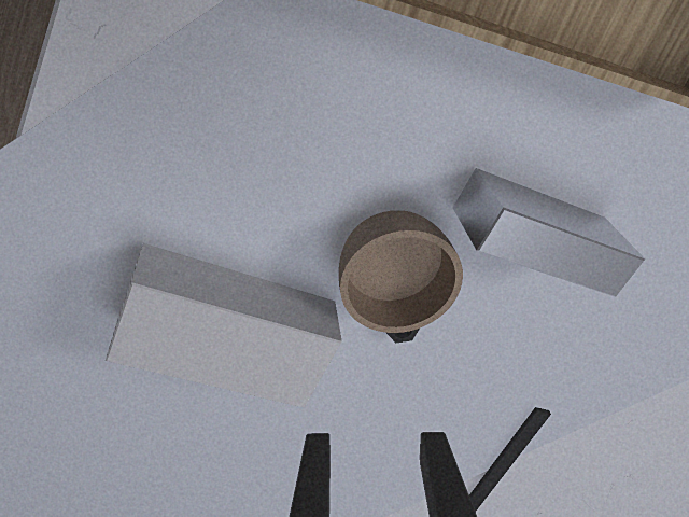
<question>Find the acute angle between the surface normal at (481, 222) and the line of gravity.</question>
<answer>90 deg.</answer>
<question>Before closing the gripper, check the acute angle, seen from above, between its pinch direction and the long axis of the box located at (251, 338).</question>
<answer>25 deg.</answer>
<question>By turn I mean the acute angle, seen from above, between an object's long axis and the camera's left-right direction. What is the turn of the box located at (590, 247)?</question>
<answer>24 deg.</answer>
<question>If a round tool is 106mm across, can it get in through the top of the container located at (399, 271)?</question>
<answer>Nope.</answer>
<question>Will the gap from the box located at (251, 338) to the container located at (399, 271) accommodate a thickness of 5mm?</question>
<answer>Yep.</answer>
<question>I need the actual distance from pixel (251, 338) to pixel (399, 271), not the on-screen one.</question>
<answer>82mm.</answer>
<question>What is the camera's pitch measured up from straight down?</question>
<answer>33 deg.</answer>
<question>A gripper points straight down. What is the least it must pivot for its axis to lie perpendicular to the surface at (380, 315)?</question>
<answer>87 deg.</answer>
